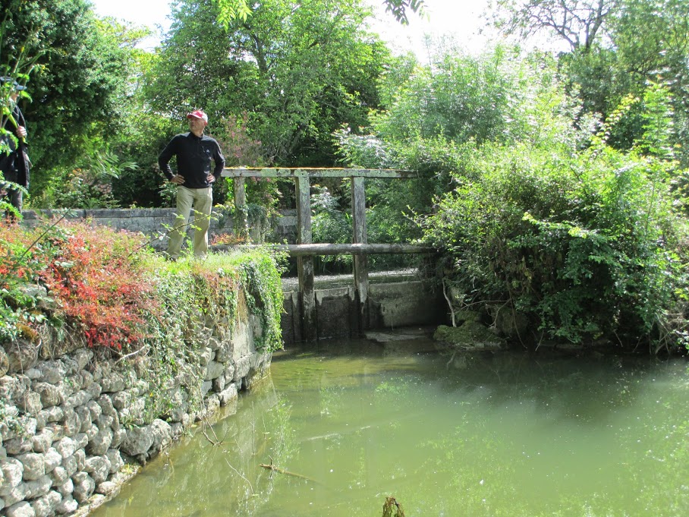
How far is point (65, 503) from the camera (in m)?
3.957
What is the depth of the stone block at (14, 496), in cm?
349.2
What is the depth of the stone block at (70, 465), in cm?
401.2
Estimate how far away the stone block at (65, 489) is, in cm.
397.7
